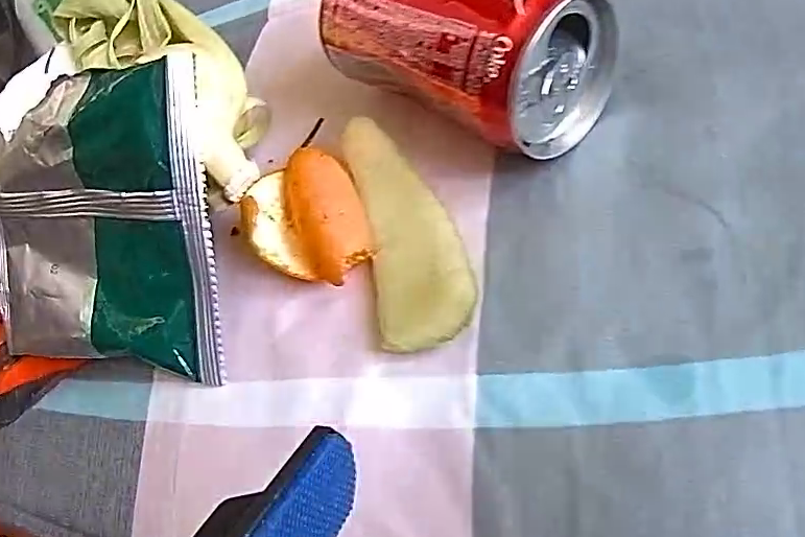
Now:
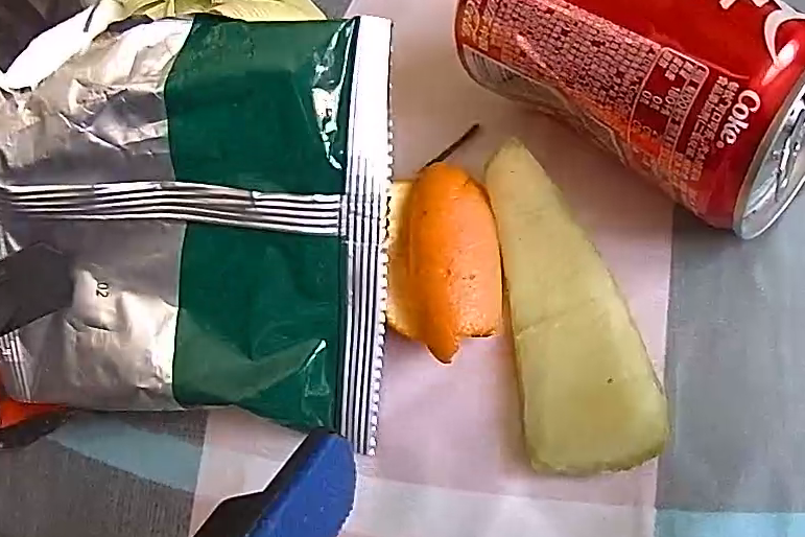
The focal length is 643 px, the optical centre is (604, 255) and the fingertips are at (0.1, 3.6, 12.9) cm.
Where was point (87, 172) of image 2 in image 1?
[37, 185]
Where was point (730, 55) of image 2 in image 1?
[491, 16]
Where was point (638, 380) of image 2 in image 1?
[453, 274]
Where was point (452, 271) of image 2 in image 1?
[326, 218]
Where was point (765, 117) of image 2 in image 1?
[515, 55]
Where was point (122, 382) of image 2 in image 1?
[63, 335]
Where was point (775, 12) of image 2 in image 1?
out of view
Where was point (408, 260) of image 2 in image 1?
[291, 217]
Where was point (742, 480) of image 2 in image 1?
[546, 347]
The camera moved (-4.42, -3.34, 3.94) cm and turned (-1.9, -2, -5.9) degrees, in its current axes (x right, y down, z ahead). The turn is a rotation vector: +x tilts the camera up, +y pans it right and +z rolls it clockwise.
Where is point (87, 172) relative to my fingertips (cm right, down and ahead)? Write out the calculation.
In image 1: (37, 185)
Lens distortion: too large to triangulate
Estimated depth ≈ 12.8 cm
Right of the camera ≈ -13.7 cm
Down from the camera ≈ -2.2 cm
Offset = (right, down, depth) − fingertips = (-13.7, -2.2, 12.8) − (0.1, 3.6, 12.9) = (-13.8, -5.8, -0.1) cm
Would closing now pinch that exact spot? no
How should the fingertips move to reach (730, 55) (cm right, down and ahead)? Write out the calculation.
In image 1: (491, 16)
Lens distortion: small
With the camera's turn undone = (491, 16) rotated by (1.9, 2, 5.9) degrees = (539, -17)
Disparity in x = 539 − 730 = -191 px
Pixels from centre = 539 − 604 = -65 px
Depth = (focal length × move right − pixels from centre × move ahead) ÷ disparity = (643 × (-4.42) − (-65) × 3.94) ÷ (-191) = (-2842.06 − (-256.1)) ÷ (-191) = -2585.96 ÷ (-191) = 13.5 cm
Right of the camera ≈ 2.8 cm
Down from the camera ≈ -4.4 cm
Offset = (right, down, depth) − fingertips = (2.8, -4.4, 13.5) − (0.1, 3.6, 12.9) = (2.7, -8.0, 0.6) cm
Would closing now pinch that exact spot? no
